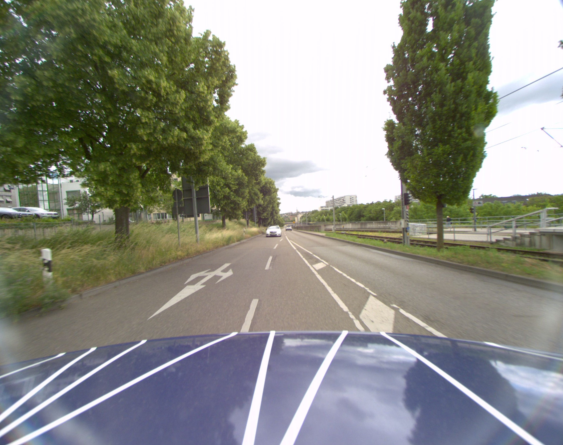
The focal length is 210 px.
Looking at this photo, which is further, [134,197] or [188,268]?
[188,268]

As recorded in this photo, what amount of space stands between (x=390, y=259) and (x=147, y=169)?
9780 mm

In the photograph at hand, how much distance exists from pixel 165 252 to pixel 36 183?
4.12 m

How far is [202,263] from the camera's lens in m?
9.26

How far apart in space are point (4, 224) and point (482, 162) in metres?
30.3

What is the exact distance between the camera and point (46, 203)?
43.1 meters

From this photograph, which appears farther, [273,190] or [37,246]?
[273,190]

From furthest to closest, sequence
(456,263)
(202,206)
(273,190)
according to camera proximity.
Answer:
(273,190)
(202,206)
(456,263)

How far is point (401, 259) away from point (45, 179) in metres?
12.6

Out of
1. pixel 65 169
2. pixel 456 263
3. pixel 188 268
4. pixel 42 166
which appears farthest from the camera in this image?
pixel 188 268

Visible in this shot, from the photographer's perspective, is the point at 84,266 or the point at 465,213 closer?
the point at 84,266

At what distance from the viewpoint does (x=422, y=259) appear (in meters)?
8.10

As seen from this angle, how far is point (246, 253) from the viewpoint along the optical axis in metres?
12.4

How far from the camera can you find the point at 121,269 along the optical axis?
6.26 metres

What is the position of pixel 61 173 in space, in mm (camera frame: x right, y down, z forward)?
(-6543, -1434, 6104)

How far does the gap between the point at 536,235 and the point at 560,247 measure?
0.94 metres

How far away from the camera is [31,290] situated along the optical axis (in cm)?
389

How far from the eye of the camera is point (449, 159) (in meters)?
8.24

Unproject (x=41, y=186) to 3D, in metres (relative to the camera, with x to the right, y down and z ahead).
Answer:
(-7.19, -1.06, 6.13)

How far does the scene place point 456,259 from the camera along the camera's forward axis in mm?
7262

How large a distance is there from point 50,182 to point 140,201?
8.06 feet

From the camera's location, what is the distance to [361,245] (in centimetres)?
1327

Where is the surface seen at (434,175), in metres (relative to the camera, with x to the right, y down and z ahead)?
(5.90, -1.82, 8.55)
